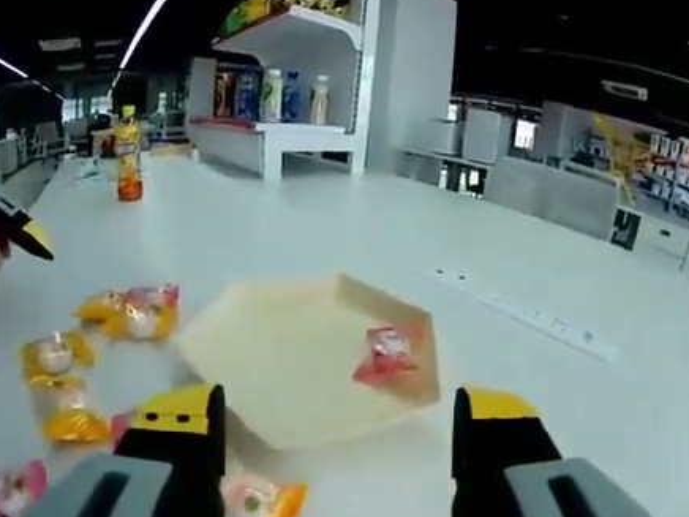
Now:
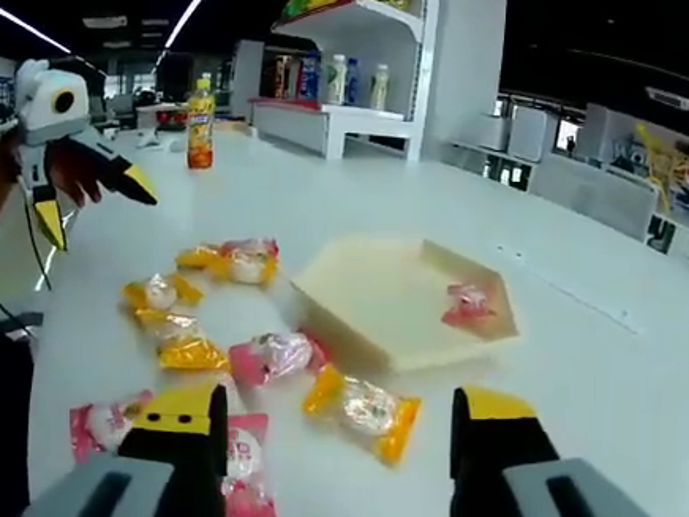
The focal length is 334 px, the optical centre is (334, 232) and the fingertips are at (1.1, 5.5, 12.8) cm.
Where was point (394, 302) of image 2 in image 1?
[299, 357]
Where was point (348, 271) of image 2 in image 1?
[247, 323]
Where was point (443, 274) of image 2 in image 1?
[364, 315]
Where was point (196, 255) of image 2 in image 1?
[96, 307]
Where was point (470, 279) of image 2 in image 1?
[394, 321]
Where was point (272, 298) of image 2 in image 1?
[166, 356]
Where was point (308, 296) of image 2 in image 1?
[189, 362]
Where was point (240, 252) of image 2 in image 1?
[133, 305]
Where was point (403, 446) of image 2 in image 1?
out of view
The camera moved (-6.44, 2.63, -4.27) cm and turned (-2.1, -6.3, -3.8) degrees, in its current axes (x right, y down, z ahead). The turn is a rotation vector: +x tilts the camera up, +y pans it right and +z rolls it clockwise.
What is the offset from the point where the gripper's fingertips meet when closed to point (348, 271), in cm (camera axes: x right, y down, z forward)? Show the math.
Same point in image 1: (247, 323)
Lens distortion: small
Without the rotation = (247, 323) rotated by (2.1, 6.3, 3.8) degrees = (281, 303)
Disparity in x = 281 − 348 = -67 px
Pixels from centre = 281 − 334 = -53 px
Depth = (focal length × move right − pixels from centre × move ahead) ÷ disparity = (334 × (-6.44) − (-53) × (-4.27)) ÷ (-67) = (-2150.96 − 226.31) ÷ (-67) = -2377.27 ÷ (-67) = 35.5 cm
Right of the camera = (x − centre x) × depth ÷ focal length = (348 − 334) × 35.5 ÷ 334 = 1.5 cm
Down from the camera = (y − centre y) × depth ÷ focal length = (271 − 232) × 35.5 ÷ 334 = 4.1 cm
Offset = (right, down, depth) − fingertips = (1.5, 4.1, 35.5) − (1.1, 5.5, 12.8) = (0.4, -1.4, 22.7) cm
Between the fingers? no
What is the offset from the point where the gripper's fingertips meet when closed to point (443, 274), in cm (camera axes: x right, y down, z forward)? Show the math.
Same point in image 1: (364, 315)
Lens distortion: too large to triangulate
Depth ≈ 37.0 cm
Right of the camera ≈ 12.5 cm
Down from the camera ≈ 4.8 cm
Offset = (right, down, depth) − fingertips = (12.5, 4.8, 37.0) − (1.1, 5.5, 12.8) = (11.4, -0.7, 24.2) cm
Between the fingers? no
